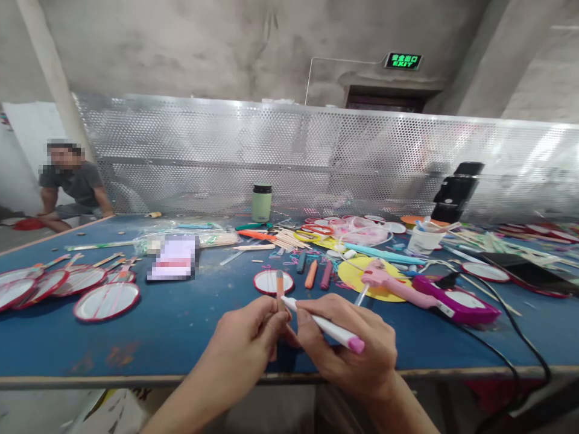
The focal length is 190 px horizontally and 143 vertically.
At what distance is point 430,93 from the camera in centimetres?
208.8

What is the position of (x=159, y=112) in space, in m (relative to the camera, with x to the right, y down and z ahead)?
(-0.391, -0.413, 0.527)

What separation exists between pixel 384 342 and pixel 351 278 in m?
0.232

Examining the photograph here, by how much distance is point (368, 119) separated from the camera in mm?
671

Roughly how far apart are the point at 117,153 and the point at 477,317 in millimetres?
992

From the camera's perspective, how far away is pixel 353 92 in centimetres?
209.3

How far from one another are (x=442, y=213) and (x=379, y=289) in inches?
25.37

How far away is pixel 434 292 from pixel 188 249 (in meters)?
0.475

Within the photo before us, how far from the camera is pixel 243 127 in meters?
0.607

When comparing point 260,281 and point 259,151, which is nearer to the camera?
point 260,281

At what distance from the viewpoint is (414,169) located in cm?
82.4

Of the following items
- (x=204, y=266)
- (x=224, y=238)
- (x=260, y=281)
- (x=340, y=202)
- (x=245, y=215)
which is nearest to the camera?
(x=260, y=281)

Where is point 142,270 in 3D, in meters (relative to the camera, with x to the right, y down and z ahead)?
(-0.286, 0.139, 0.336)

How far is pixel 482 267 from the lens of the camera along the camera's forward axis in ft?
1.561

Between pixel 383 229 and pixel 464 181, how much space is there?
1.428ft

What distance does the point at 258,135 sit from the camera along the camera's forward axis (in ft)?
2.094

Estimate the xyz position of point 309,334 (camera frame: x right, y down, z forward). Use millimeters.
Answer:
(17, 137, 166)

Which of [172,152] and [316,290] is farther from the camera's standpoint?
[172,152]

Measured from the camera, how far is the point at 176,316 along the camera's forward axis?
0.821 ft

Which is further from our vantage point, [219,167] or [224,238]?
[219,167]

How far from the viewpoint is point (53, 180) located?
1466 millimetres

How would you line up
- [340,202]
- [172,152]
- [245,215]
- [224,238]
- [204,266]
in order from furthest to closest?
1. [340,202]
2. [245,215]
3. [172,152]
4. [224,238]
5. [204,266]

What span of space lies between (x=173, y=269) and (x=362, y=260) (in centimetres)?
40.9
